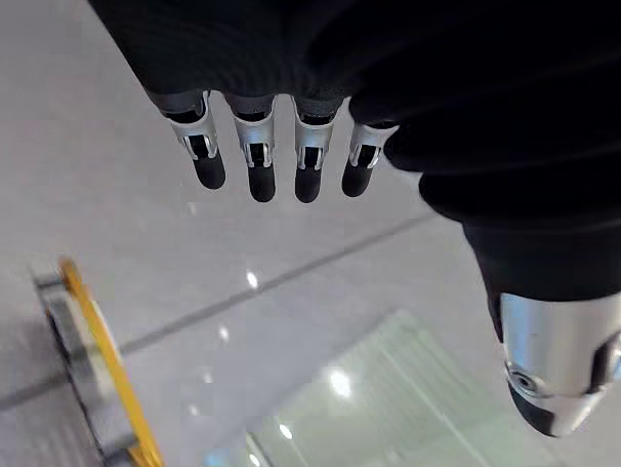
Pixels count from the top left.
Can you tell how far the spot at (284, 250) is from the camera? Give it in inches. 29.9 in.
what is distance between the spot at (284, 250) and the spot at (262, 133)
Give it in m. 0.611 m.
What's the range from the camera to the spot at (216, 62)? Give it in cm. 6.6 cm.
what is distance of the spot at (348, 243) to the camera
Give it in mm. 846 mm.
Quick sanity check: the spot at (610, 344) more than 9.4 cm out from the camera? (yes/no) Yes.
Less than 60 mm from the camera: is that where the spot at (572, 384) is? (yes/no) No.
